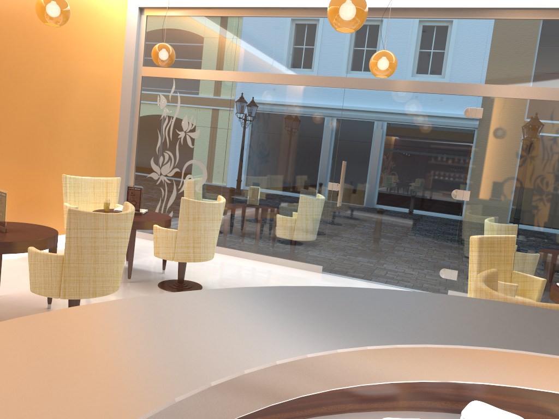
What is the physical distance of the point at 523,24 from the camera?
5.59 metres

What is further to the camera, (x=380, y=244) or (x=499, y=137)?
(x=380, y=244)

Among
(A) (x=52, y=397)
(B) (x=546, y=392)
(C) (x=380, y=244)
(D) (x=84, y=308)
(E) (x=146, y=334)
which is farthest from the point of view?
(C) (x=380, y=244)

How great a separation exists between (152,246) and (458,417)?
618 centimetres

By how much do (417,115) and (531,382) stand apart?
17.0 ft

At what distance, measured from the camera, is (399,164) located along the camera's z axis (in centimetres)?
617

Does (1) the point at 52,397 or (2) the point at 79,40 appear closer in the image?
(1) the point at 52,397

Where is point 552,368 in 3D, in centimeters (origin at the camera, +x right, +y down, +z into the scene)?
(71, 41, 125)

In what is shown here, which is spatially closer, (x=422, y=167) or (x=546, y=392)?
(x=546, y=392)

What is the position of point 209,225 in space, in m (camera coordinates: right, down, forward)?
(-0.72, 0.17, 4.98)

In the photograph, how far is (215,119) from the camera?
7032mm

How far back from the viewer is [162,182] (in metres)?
7.41

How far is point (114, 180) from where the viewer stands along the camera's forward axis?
6297 mm

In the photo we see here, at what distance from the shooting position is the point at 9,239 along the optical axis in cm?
365

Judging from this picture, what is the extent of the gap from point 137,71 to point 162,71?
461 millimetres

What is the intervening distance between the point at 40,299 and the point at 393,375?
159 inches

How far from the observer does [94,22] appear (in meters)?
6.74

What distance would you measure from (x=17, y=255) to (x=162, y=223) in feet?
6.41

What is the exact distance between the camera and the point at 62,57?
6.32 m

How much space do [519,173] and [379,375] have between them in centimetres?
527

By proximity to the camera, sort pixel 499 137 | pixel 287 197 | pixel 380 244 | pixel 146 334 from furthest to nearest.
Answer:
pixel 287 197 → pixel 380 244 → pixel 499 137 → pixel 146 334

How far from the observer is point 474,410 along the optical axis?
1.35 meters

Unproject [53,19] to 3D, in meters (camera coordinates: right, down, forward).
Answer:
(-2.06, -1.73, 4.43)
